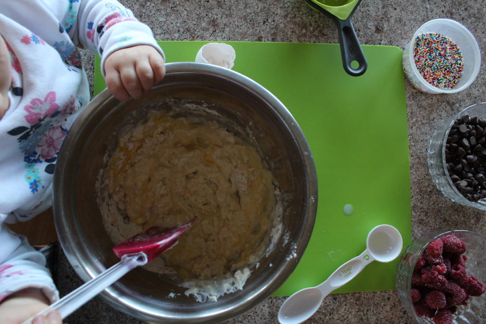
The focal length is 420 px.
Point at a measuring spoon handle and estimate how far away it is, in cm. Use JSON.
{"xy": [345, 273], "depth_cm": 48.3}
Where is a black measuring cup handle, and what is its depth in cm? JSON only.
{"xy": [350, 48], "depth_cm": 47.9}
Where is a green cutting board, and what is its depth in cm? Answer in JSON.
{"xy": [338, 145], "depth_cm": 50.1}
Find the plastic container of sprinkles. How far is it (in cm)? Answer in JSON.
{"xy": [442, 58], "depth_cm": 51.9}
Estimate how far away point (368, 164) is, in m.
0.505
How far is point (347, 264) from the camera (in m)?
0.482
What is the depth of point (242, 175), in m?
0.456
